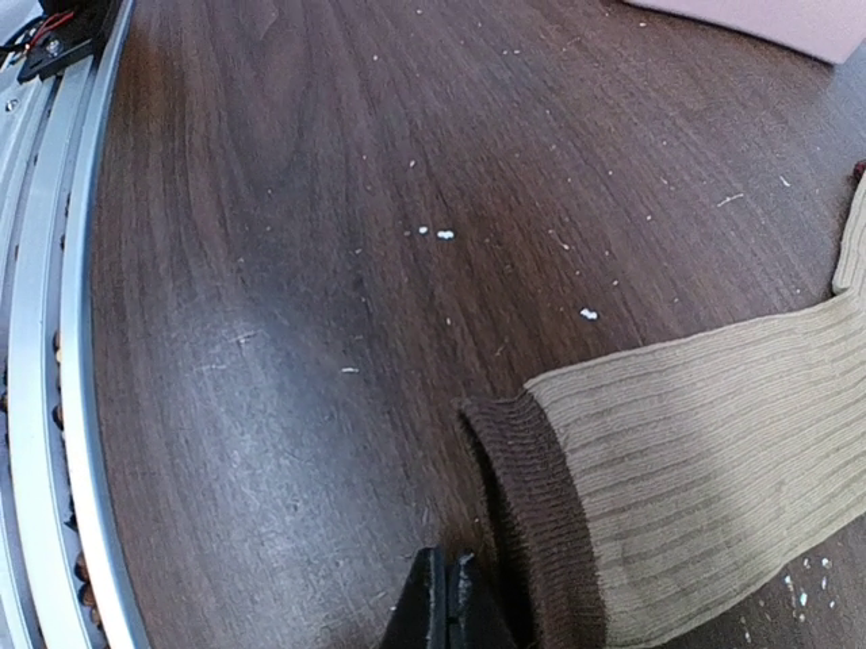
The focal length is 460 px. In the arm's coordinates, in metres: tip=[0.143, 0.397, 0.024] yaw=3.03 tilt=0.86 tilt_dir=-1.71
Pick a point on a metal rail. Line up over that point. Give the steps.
Metal rail: pixel (54, 338)
Where the gripper would land: (445, 562)
Offset right in the image: about -0.138 m
Offset up in the image: about 0.059 m
Image right, in the arm's axes = (cos(yaw), sin(yaw)) = (cos(3.03), sin(3.03)) = (-0.994, 0.111)
Image up, in the arm's axes = (-sin(yaw), cos(yaw)) = (-0.111, -0.994)
Move = offset right * image right + offset up * image up = -0.138 * (-0.994, 0.111) + 0.059 * (-0.111, -0.994) = (0.131, -0.074) m
New position = tip + move = (0.143, 0.397) + (0.131, -0.074) = (0.274, 0.323) m
Length of the move = sqrt(0.131^2 + (-0.074)^2) = 0.150 m
Lined up already (within 0.02 m)? 0.150 >= 0.02, so no
